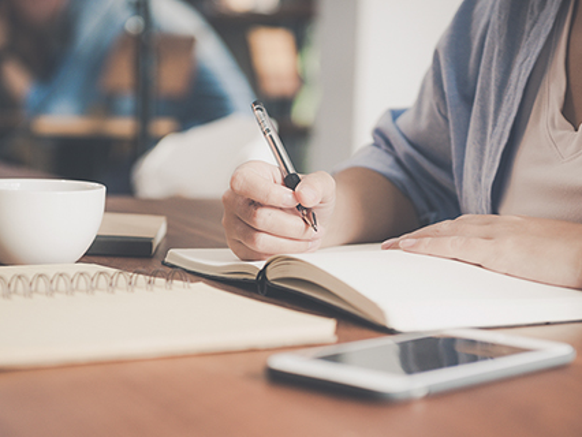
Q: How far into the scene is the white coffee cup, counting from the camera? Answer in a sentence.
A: Its depth is about 62.6 cm.
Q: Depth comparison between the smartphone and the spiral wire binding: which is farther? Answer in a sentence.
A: The spiral wire binding is the farther one.
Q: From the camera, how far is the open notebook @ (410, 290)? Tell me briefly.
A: Maybe 55.0 cm.
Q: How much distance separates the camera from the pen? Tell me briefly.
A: 70.7 cm or so.
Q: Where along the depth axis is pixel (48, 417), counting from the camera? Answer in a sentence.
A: That's 41.6 cm.
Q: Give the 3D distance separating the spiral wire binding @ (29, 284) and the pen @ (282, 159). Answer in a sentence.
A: It's about 22.5 cm.
